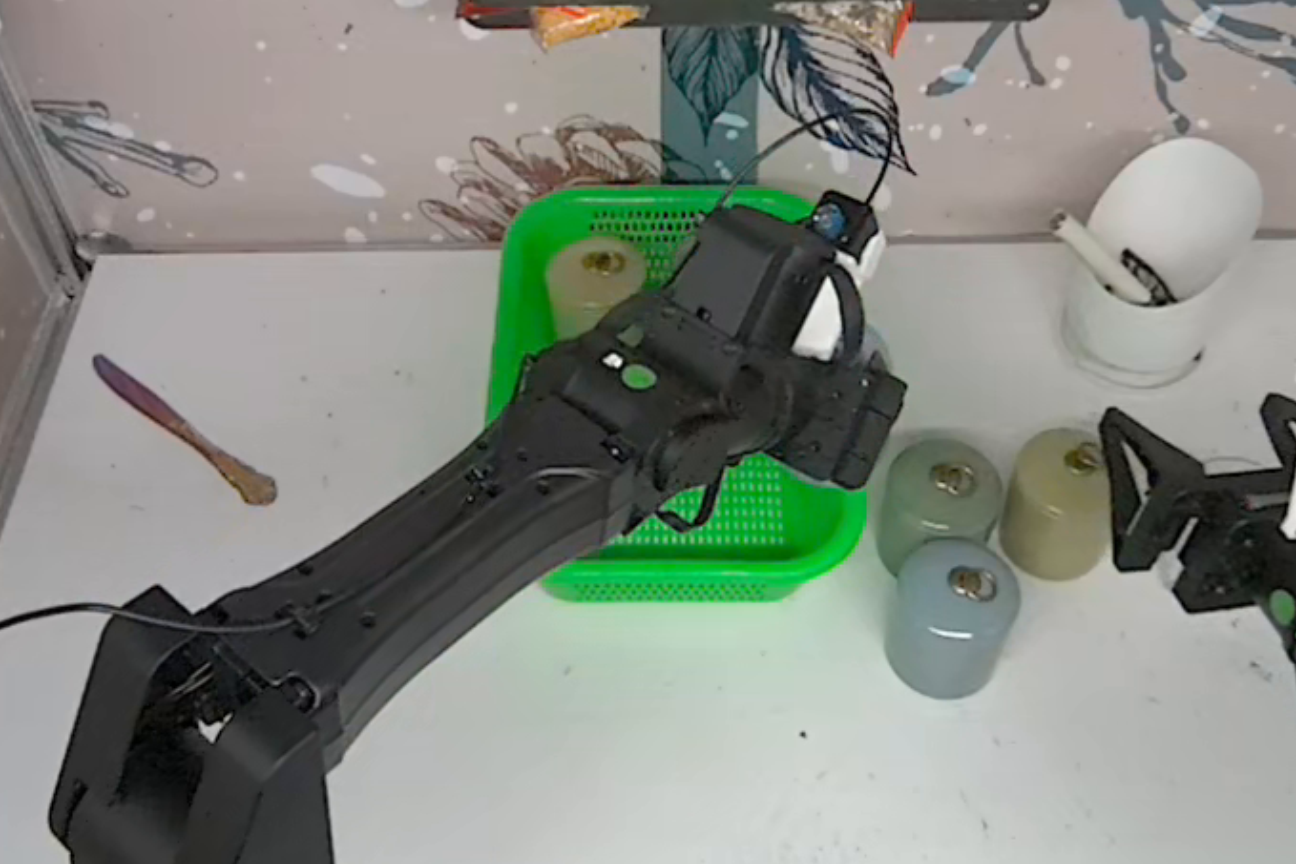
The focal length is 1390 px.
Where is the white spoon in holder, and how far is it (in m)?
(1123, 281), 1.065 m
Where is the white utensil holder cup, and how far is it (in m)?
(1193, 206), 1.077 m
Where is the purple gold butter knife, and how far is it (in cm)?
(132, 391), 113.0 cm
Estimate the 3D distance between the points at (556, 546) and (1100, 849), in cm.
51.5
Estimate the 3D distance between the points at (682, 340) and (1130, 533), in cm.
22.7
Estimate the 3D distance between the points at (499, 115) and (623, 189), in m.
0.13
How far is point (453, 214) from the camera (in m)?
1.25
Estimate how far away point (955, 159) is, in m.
1.23
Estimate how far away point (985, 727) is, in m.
0.94
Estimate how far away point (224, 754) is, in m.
0.46
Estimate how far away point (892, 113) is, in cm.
119.3
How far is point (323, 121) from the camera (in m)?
1.18
